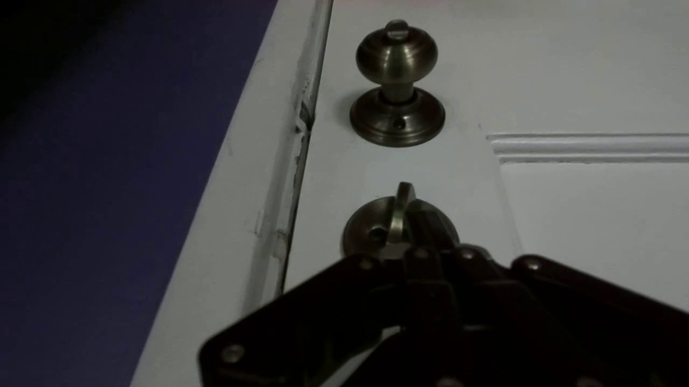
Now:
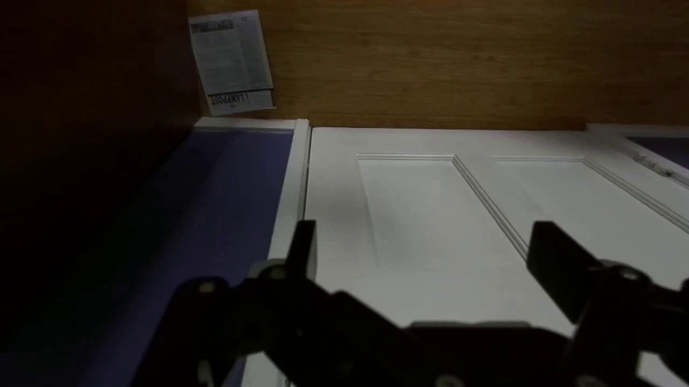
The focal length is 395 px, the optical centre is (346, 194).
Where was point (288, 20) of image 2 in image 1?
out of view
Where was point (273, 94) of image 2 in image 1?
out of view
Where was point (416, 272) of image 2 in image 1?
[519, 23]
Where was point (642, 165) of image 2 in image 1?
out of view
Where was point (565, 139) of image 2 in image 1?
out of view
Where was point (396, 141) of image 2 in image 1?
out of view
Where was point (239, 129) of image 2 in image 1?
out of view
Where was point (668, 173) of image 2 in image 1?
out of view
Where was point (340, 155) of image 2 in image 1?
out of view
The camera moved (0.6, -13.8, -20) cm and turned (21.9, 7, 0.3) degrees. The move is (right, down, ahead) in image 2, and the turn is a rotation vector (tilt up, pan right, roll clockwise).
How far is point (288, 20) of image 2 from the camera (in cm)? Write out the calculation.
Same point in image 1: out of view, so can't triangulate
Depth: about 116.8 cm
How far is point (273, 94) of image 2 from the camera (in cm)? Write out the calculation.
Same point in image 1: out of view, so can't triangulate
Depth: about 126.9 cm
